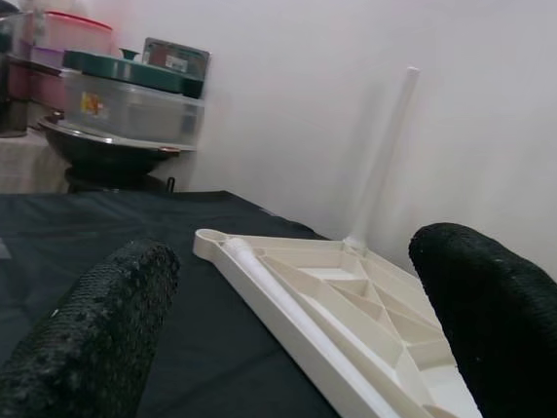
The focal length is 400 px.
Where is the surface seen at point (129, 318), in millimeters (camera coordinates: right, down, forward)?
(-27, 20, 70)

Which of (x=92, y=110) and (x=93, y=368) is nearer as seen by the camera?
(x=93, y=368)

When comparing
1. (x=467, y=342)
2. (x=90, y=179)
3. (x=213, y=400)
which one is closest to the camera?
(x=467, y=342)

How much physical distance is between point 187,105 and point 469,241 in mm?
1158

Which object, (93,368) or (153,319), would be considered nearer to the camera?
(93,368)

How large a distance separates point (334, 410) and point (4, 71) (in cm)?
126.3

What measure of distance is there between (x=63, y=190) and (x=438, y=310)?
46.24 inches

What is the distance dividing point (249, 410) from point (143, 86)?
0.895 metres

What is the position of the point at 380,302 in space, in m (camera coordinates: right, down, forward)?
(0.158, 0.146, 0.616)

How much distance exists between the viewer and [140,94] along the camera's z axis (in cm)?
100.1

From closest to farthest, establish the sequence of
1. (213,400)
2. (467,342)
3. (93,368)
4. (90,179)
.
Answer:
1. (93,368)
2. (467,342)
3. (213,400)
4. (90,179)

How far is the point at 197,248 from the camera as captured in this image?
65.5 centimetres

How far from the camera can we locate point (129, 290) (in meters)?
0.072

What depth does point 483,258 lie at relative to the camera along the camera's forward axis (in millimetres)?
77

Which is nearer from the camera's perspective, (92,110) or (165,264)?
(165,264)

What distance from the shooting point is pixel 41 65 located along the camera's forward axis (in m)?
1.187

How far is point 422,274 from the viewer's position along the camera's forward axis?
9.8 centimetres

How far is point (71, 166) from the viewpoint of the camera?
3.411 ft

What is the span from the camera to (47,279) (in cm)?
46.1

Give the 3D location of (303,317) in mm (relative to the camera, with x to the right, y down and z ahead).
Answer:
(28, 126, 458)

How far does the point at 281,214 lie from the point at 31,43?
922mm

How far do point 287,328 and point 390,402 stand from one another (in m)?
0.140

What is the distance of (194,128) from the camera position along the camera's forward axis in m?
1.201
